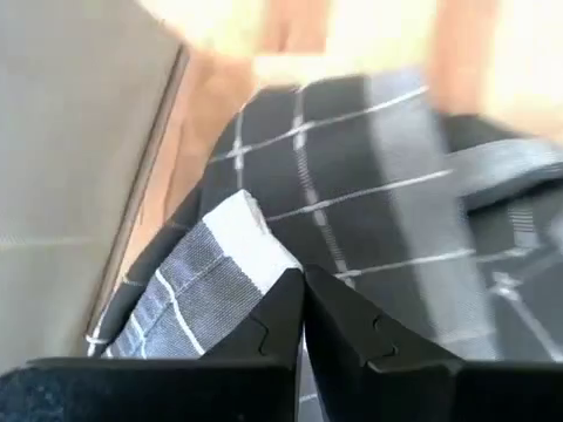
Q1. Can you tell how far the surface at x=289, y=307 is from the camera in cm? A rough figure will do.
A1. Approximately 8 centimeters.

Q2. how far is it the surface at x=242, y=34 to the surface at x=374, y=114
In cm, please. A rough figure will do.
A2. ~13 centimeters

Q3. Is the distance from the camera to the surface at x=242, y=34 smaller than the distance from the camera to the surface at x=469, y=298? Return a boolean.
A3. false

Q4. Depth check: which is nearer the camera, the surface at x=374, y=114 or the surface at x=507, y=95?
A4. The surface at x=374, y=114 is nearer.

